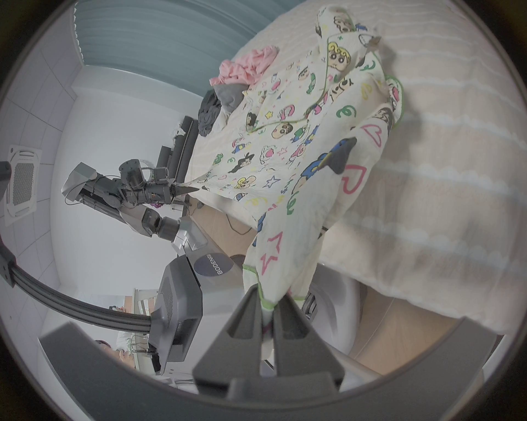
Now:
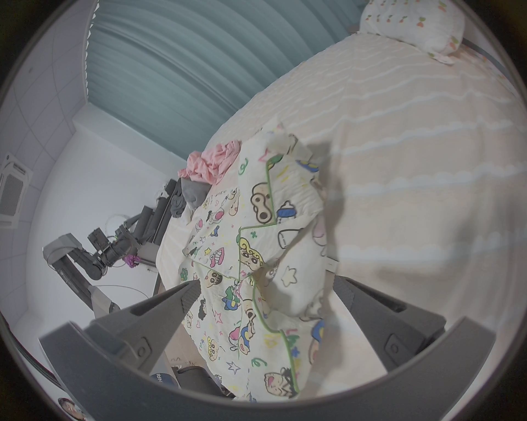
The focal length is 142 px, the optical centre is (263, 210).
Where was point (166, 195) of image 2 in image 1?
[182, 132]
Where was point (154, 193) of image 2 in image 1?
[169, 134]
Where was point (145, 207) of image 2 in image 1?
[163, 147]
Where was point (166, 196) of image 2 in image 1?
[183, 132]
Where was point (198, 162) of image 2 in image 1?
[233, 66]
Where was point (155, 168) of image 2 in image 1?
[168, 107]
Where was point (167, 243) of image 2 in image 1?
[196, 162]
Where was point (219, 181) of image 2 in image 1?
[258, 80]
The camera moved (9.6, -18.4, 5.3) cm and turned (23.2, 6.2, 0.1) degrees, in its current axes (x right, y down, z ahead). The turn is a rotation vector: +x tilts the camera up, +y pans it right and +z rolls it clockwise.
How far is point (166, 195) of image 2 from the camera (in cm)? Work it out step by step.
Same point in image 1: (182, 132)
Lens distortion: too large to triangulate
Depth by eye ~ 222.6 cm
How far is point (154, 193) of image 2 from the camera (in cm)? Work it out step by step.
Same point in image 1: (169, 134)
Lens distortion: too large to triangulate
Depth by eye ~ 226.7 cm
